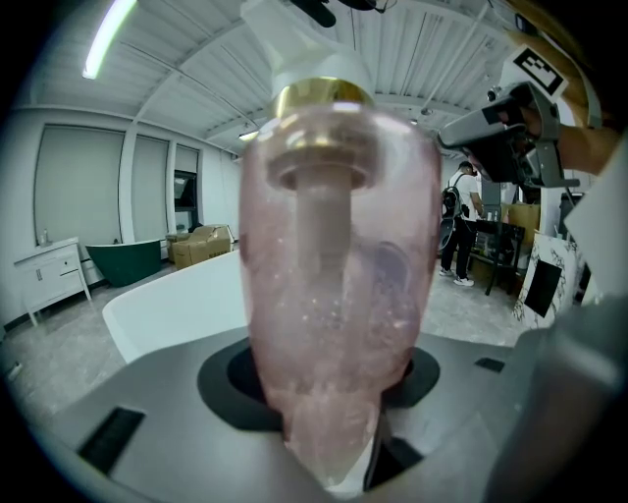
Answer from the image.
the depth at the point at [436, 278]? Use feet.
5.7 ft.

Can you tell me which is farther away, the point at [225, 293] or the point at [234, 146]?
The point at [234, 146].

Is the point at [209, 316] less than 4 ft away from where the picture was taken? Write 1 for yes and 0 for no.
1

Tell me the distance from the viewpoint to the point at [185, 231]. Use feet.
7.7 ft.

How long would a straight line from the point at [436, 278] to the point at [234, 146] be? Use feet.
17.2 ft.

